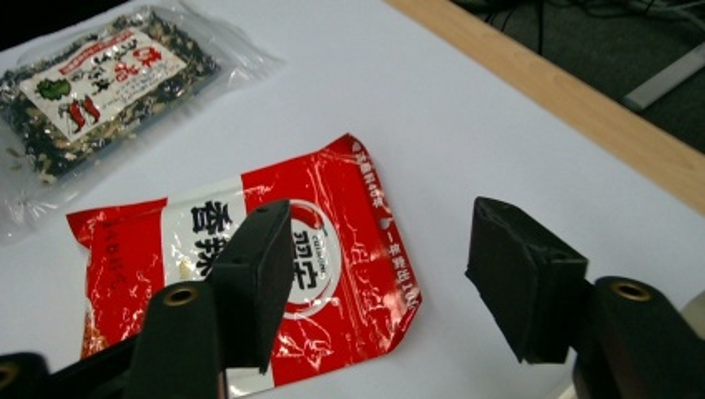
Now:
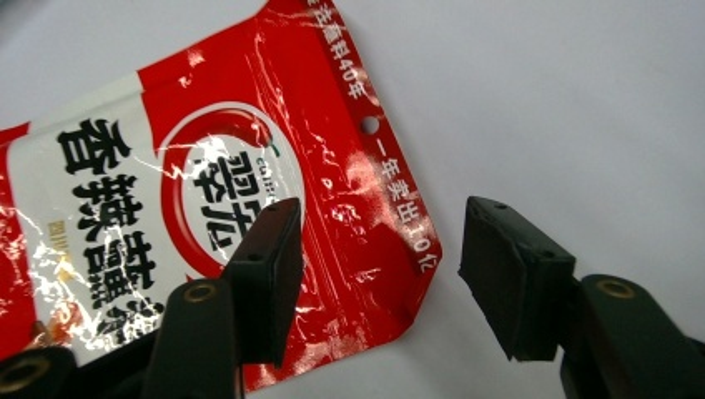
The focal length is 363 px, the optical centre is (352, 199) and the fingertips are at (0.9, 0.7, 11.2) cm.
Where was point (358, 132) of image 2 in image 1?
[376, 226]
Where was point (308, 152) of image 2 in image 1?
[345, 235]
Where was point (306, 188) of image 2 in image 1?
[342, 257]
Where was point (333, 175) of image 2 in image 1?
[359, 250]
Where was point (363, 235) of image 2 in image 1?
[374, 286]
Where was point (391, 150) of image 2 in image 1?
[396, 239]
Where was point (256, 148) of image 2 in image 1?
[313, 230]
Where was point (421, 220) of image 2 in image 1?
[411, 281]
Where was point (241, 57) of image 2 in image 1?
[307, 174]
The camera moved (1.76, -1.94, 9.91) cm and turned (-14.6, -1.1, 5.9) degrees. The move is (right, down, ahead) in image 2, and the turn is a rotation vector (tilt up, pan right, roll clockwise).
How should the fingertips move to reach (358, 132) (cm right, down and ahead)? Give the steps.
In image 1: (376, 226)
Lens distortion: small
Corrected for the turn = (376, 226) rotated by (14.6, 1.1, -5.9) degrees = (381, 130)
Disparity in x = 381 - 358 = 23 px
Pixels from centre = 381 - 352 = 29 px
Depth = (focal length * move right - pixels from centre * move ahead) / disparity = (363 * 1.76 - 29 * 9.91) / 23 = (638.88 - 287.39) / 23 = 351.49 / 23 = 15.3 cm
Right of the camera = (x - centre x) * depth / focal length = (358 - 352) * 15.3 / 363 = 0.3 cm
Down from the camera = (y - centre y) * depth / focal length = (132 - 199) * 15.3 / 363 = -2.8 cm
From the fingertips = (right, down, depth) - fingertips = (0.3, -2.8, 15.3) - (0.9, 0.7, 11.2) = (-0.6, -3.5, 4.1) cm
If I closed now, would that point be between the fingertips? no
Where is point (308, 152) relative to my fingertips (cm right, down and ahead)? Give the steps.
In image 1: (345, 235)
Lens distortion: small
Corrected for the turn = (345, 235) rotated by (14.6, 1.1, -5.9) degrees = (351, 142)
Disparity in x = 351 - 308 = 43 px
Pixels from centre = 351 - 352 = -1 px
Depth = (focal length * move right - pixels from centre * move ahead) / disparity = (363 * 1.76 - (-1) * 9.91) / 43 = (638.88 - (-9.91)) / 43 = 648.79 / 43 = 15.1 cm
Right of the camera = (x - centre x) * depth / focal length = (308 - 352) * 15.1 / 363 = -1.8 cm
Down from the camera = (y - centre y) * depth / focal length = (152 - 199) * 15.1 / 363 = -2.0 cm
From the fingertips = (right, down, depth) - fingertips = (-1.8, -2.0, 15.1) - (0.9, 0.7, 11.2) = (-2.7, -2.7, 3.9) cm
If I closed now, would that point be between the fingertips? no
